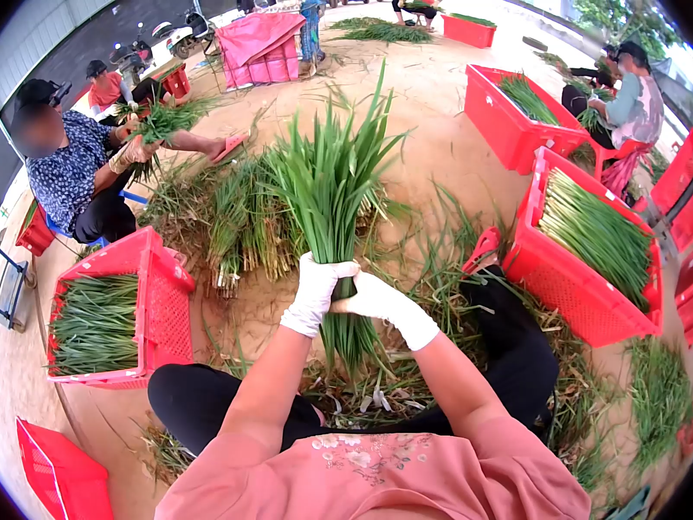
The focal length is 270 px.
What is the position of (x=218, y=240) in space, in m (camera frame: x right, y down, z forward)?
(-0.430, -0.065, 0.823)

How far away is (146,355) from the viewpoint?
44.2cm

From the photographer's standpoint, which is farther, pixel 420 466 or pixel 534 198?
pixel 534 198

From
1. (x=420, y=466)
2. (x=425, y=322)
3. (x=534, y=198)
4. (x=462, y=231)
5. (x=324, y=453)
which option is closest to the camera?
(x=420, y=466)

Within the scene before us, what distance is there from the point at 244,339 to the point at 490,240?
83.0 cm

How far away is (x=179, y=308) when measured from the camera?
73.8 centimetres

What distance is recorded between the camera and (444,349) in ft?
1.139

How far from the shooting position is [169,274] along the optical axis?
70.1cm

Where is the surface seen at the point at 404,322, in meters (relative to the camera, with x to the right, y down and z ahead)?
(0.087, 0.093, 0.384)

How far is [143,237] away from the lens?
60.3 cm

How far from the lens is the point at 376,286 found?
16.57 inches

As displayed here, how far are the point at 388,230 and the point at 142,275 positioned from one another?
76.4 centimetres

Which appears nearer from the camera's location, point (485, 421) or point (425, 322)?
point (485, 421)

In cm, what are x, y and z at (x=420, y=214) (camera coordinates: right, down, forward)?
(26.6, -16.2, 92.5)

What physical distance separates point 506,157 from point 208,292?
52.79 inches

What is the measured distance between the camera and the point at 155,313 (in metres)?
0.593

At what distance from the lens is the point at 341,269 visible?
1.298 ft

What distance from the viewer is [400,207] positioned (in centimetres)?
93.6

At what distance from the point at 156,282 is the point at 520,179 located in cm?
146.2

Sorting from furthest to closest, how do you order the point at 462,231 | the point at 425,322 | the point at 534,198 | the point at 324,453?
1. the point at 462,231
2. the point at 534,198
3. the point at 425,322
4. the point at 324,453

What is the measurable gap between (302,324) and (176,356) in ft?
1.760

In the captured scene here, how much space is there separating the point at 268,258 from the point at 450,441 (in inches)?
27.88

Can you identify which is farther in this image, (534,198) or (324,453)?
(534,198)
